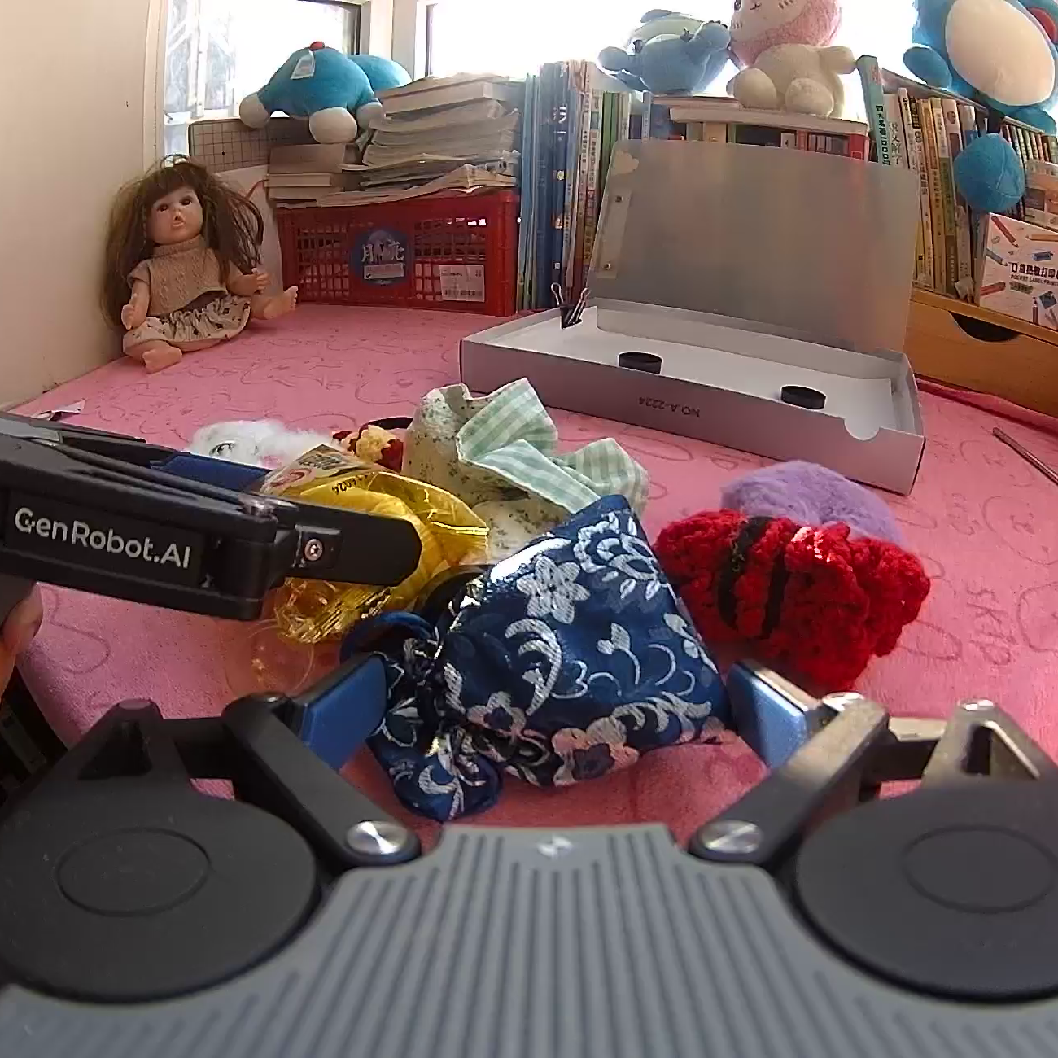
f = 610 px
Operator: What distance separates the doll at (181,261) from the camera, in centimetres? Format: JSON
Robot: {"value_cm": 53.3}
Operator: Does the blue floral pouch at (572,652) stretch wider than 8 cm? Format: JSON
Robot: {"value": false}
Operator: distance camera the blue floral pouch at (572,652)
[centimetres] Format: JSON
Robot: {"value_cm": 14.0}
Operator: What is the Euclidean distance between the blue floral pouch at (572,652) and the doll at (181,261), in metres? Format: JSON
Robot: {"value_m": 0.656}
